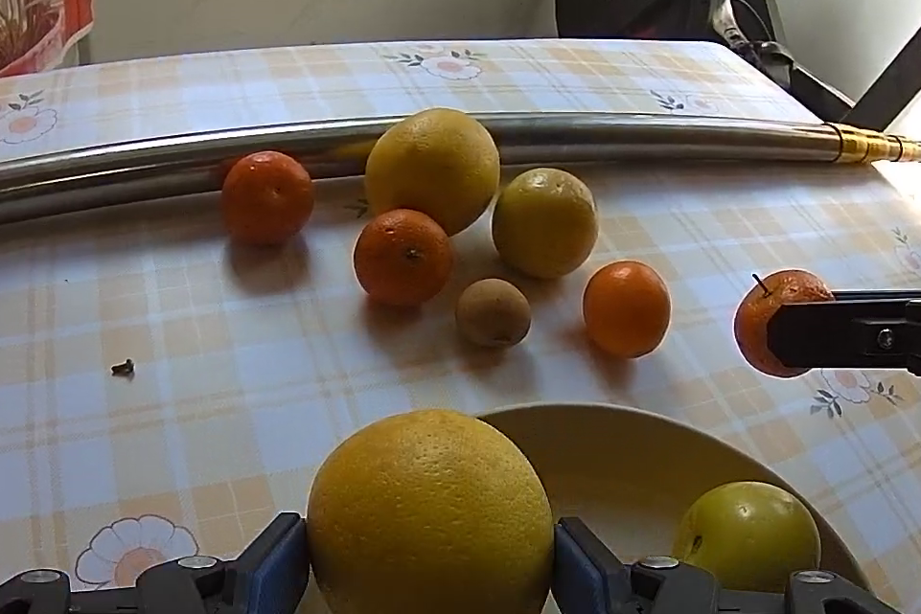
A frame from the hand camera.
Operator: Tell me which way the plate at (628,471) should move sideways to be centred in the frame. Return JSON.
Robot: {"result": "left"}
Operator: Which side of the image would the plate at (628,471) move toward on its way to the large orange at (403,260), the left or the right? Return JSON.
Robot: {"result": "left"}
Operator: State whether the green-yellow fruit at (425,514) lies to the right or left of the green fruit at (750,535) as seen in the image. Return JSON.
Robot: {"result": "left"}
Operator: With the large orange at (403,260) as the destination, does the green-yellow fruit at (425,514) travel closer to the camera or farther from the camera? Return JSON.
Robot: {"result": "farther"}
